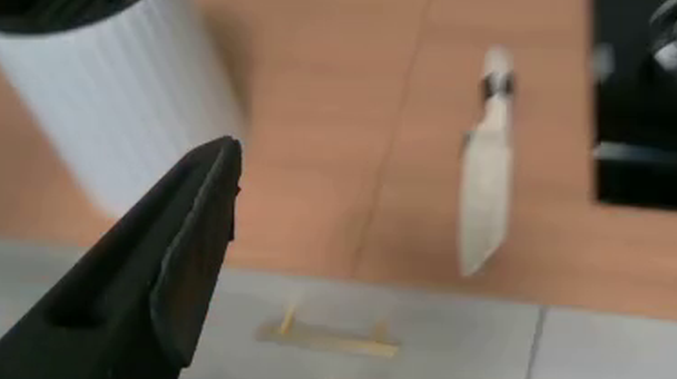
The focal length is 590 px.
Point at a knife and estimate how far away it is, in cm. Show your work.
Pixel: (485, 191)
Edge pixels: (462, 160), (511, 164)
Apparent span = sqrt((511 - 462)^2 + (164 - 160)^2) = 49 px
Actual span ≈ 4.0 cm
Depth = focal length * actual span / apparent span = 590 * 4.0 / 49 = 48.2 cm
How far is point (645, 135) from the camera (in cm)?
51.1
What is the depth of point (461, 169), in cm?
50.0
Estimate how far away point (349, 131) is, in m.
0.54
